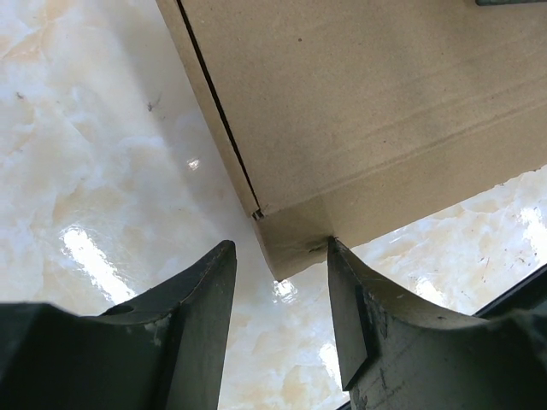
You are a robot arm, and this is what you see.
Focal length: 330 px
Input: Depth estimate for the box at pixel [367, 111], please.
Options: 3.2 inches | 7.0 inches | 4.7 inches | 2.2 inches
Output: 4.7 inches
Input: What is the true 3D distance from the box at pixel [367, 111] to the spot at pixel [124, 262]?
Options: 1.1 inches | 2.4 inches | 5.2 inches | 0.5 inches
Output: 5.2 inches
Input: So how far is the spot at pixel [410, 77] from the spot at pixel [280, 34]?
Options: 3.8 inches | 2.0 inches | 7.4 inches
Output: 2.0 inches
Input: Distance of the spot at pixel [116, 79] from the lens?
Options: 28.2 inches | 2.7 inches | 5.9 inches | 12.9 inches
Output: 5.9 inches
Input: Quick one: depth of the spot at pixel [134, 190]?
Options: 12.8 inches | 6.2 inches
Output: 6.2 inches
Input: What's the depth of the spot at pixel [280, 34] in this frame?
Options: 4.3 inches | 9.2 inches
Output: 4.3 inches
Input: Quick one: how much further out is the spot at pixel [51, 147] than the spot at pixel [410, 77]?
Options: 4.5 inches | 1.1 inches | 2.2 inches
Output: 1.1 inches
